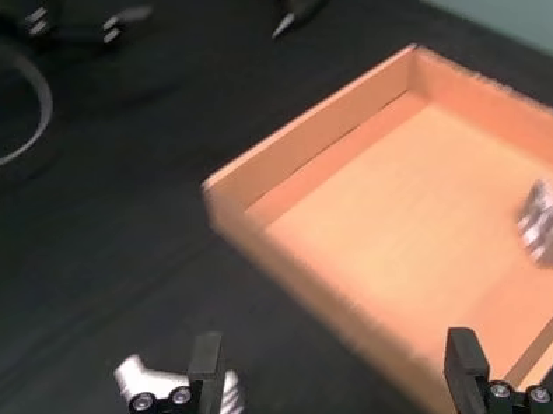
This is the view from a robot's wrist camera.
1. which one closer to camera, the spot at (7,407) or the spot at (478,354)?
A) the spot at (478,354)
B) the spot at (7,407)
A)
2. Please compute the straight-line distance between the spot at (7,407) and the spot at (479,154).
A) 33 cm
B) 47 cm
A)
3. From where this photo was taken, how far away is the spot at (87,224)?
A) 36 cm
B) 20 cm
C) 6 cm
D) 11 cm
A)
4. What distance is the spot at (364,65) from the camera at?
A) 33 cm
B) 47 cm
B)
5. From the camera, how far is the spot at (459,196)?
A) 58 cm
B) 36 cm
B)
6. depth of the spot at (479,154)
A) 143 cm
B) 39 cm
C) 74 cm
D) 275 cm
B)
7. If I drew a straight line from the spot at (459,196) to the spot at (87,224), how long would it be?
A) 46 cm
B) 24 cm
C) 13 cm
D) 7 cm
B)
